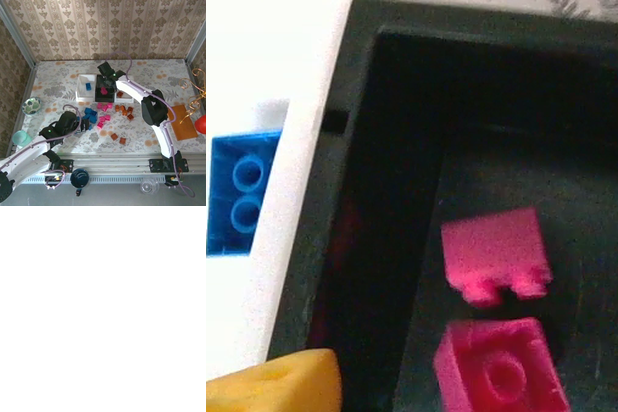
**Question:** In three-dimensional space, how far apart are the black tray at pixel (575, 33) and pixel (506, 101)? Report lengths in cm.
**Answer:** 5 cm

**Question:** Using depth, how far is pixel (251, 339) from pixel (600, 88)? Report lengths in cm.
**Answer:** 11 cm

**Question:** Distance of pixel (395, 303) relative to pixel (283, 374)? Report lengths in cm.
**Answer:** 9 cm

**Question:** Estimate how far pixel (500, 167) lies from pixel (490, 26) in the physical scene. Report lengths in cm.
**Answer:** 8 cm

